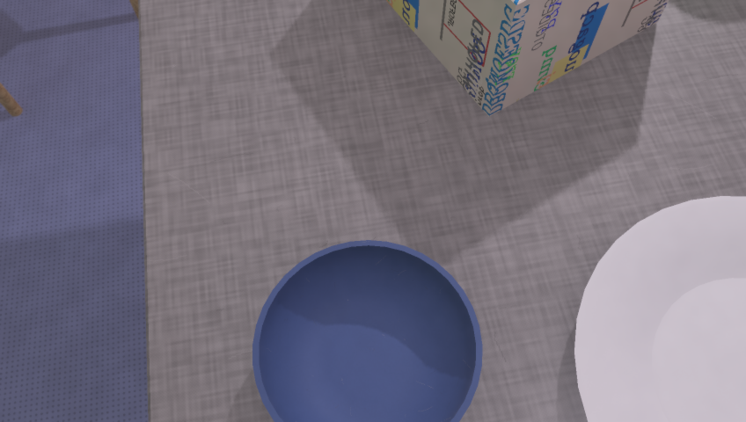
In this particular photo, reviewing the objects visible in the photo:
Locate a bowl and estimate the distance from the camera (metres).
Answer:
[367,339], 0.333 metres

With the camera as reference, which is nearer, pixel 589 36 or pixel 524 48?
pixel 524 48

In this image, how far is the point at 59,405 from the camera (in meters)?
1.181

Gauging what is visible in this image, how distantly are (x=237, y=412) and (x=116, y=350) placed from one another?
1012 mm

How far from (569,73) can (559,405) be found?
0.210 metres

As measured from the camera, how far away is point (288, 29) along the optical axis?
1.429 feet

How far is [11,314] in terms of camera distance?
4.145 feet

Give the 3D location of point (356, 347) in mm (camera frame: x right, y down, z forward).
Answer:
(-8, 70, 331)

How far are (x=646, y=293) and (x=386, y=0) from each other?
0.254 meters

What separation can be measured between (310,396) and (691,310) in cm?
20.2

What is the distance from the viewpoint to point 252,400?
1.062 feet

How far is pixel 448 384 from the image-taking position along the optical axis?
1.029 feet

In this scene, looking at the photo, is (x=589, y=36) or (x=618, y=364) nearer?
(x=618, y=364)

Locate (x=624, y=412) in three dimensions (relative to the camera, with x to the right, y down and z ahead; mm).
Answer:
(119, 96, 306)

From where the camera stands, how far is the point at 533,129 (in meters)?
0.395

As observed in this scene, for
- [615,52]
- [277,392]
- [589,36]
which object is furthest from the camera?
[615,52]

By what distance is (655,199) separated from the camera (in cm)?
37.2

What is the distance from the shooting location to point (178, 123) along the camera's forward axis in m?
0.402
